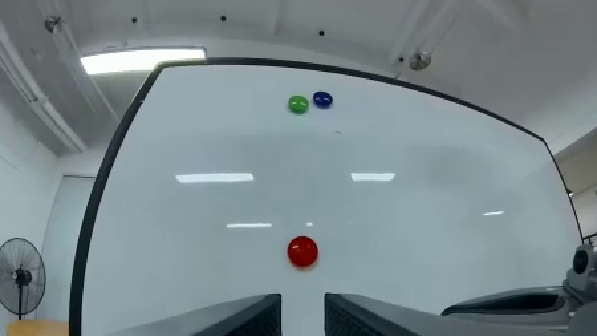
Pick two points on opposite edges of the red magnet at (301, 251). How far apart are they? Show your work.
Actual span: about 3.2 cm
Edges: (291, 241), (313, 263)
Span in the image = sqrt((313 - 291)^2 + (263 - 241)^2) = 31 px
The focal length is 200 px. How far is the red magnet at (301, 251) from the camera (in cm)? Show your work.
Depth = focal length * actual span / span in the image = 200 * 3.2 / 31 = 20.6 cm
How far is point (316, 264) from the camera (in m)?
0.196
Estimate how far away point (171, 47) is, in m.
1.101
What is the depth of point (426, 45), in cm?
187.9
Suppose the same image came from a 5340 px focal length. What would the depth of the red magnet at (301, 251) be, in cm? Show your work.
Depth = focal length * actual span / span in the image = 5340 * 3.2 / 31 = 551.2 cm
